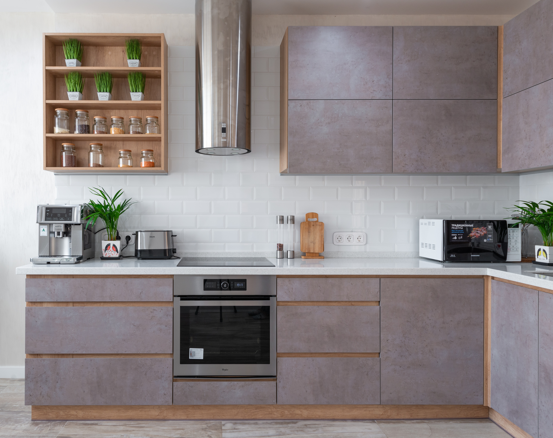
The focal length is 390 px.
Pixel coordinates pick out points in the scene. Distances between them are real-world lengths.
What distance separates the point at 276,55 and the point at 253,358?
205 cm

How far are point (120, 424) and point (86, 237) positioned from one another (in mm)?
1143

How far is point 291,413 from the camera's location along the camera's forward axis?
2.28m

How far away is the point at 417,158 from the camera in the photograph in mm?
2447

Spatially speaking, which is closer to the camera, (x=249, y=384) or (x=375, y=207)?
(x=249, y=384)

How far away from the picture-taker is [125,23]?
2.79 m

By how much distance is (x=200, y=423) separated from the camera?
2.24 meters

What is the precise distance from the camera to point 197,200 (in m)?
2.82

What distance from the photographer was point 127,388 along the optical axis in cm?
220

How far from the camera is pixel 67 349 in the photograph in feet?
7.20

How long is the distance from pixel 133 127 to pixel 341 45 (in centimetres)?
146

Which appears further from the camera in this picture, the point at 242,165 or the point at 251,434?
the point at 242,165

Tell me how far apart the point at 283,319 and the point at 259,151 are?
4.02ft

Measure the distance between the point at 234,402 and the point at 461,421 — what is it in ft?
4.34

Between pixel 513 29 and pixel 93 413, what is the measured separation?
3.35 meters

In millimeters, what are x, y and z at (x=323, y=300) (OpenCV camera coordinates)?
(267, 458, 2215)

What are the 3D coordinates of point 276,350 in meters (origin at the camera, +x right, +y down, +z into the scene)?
(0.00, 0.74, 2.22)

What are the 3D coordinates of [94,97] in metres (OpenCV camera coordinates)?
(-1.29, -0.86, 2.78)

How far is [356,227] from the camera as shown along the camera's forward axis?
284 cm

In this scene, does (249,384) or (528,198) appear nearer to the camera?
(249,384)

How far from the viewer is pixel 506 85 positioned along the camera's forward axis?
2.42 m
